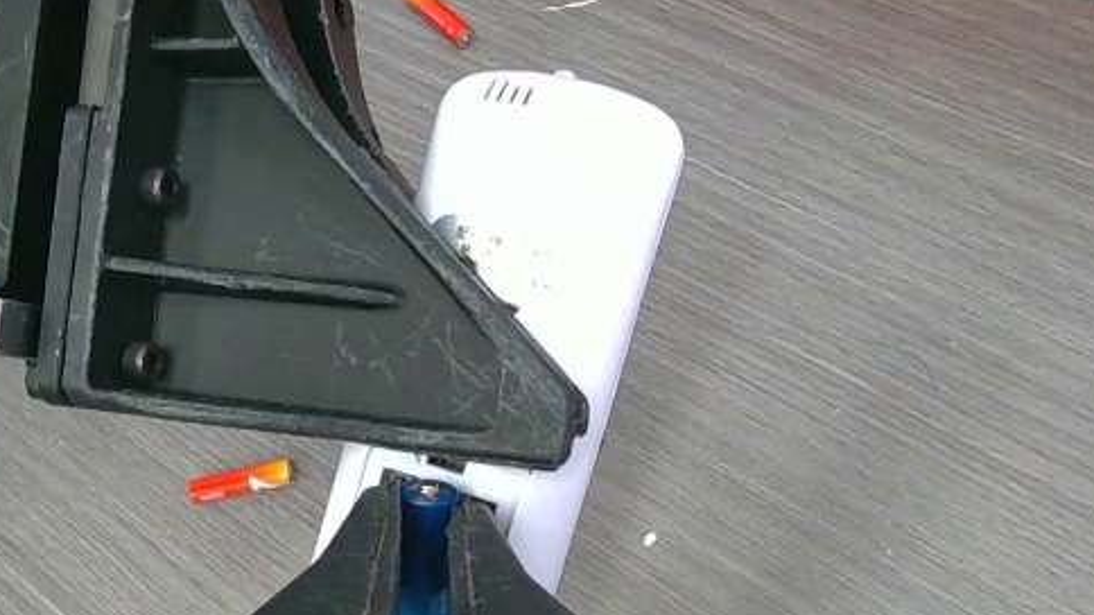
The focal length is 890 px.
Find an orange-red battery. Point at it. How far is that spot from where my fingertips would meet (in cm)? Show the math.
Where the fingertips would meet: at (425, 518), depth: about 14.9 cm
Orange-red battery: at (265, 478), depth: about 34.8 cm
Ahead = object depth - fingertip depth = 34.8 - 14.9 = 19.9 cm
Right of the fingertips: about -6.6 cm
Down from the fingertips: about 0.8 cm
Straight-line distance = sqrt(ahead^2 + right^2 + down^2) = sqrt(19.9^2 + (-6.6)^2 + 0.8^2) = 21.0 cm
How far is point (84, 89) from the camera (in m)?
0.151
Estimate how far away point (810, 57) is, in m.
0.362
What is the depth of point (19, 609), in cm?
36.4
